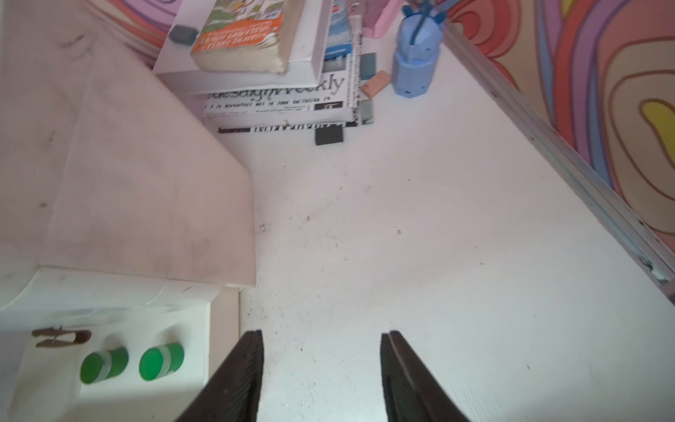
From the current fingertip position, the green can at (x=162, y=358) is reached by moving 0.202 meters left, 0.193 meters down and 0.120 meters forward.
